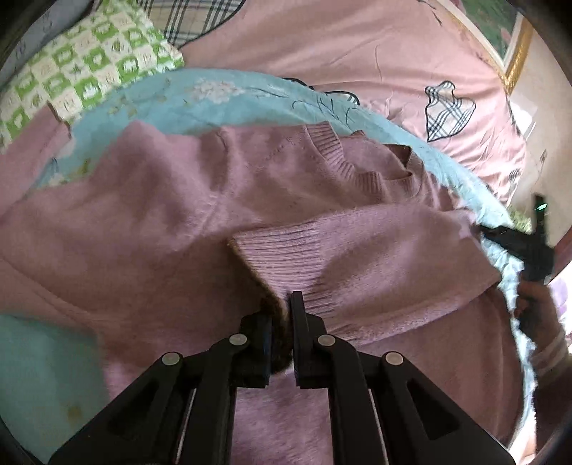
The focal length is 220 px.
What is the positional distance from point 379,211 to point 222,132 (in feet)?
0.552

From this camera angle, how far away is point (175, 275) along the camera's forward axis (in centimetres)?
11.0

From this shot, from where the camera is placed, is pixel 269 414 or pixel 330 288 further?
pixel 330 288

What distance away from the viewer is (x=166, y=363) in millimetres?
61

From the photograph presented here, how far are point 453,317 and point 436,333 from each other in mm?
39

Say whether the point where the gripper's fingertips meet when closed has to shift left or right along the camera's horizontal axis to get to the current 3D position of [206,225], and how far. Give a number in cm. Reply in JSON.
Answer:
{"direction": "left", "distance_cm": 4.5}

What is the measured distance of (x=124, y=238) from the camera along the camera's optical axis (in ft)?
0.357

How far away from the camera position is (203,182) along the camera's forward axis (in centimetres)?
14.9

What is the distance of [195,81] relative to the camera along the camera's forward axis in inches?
9.46

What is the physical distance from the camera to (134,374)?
0.071 meters

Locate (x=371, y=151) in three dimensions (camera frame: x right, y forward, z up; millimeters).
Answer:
(108, 234, 106)

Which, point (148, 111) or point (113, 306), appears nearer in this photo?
point (113, 306)

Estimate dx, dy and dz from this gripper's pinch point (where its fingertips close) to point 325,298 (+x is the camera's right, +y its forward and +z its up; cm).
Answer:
(2.7, 0.2, -0.2)

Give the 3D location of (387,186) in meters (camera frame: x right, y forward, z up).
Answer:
(0.121, 0.227, 0.061)

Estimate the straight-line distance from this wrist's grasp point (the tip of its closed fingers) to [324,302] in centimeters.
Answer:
2.7

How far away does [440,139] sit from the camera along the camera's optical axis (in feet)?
1.353

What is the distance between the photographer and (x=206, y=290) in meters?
0.113

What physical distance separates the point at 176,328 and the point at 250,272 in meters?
0.053

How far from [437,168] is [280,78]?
0.351m

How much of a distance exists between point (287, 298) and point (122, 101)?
1.005 ft

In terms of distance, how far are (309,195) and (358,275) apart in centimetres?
7.7

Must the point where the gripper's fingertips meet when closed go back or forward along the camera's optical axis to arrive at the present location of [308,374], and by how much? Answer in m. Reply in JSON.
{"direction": "back", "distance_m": 0.065}

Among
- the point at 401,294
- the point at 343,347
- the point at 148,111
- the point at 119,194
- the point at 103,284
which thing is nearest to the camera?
the point at 343,347

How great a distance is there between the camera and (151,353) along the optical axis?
82 mm

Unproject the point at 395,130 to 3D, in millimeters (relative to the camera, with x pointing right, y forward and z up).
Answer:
(223, 353, 216)

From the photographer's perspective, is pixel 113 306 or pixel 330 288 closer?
pixel 113 306

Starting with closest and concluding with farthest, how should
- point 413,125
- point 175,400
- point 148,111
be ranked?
point 175,400, point 148,111, point 413,125
